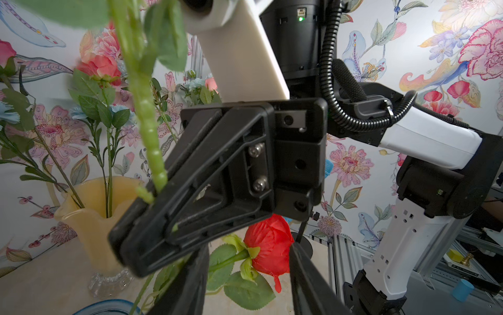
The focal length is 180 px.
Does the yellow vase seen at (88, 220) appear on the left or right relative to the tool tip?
Looks like left.

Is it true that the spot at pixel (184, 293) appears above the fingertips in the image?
No.

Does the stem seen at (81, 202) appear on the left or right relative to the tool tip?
Looks like left.

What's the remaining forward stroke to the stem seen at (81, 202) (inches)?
Roughly 8.4 inches.

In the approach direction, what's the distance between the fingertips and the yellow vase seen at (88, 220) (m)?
0.158 meters or so.

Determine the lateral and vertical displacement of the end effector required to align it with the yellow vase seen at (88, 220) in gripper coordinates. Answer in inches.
Move the gripper 10.8 inches to the left and 5.6 inches down.

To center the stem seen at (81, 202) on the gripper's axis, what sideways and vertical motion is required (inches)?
The sideways and vertical offset from the gripper's axis to the stem seen at (81, 202) is 13.3 inches to the left and 6.1 inches down.

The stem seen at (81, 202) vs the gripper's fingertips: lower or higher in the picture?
The stem seen at (81, 202) is higher in the picture.

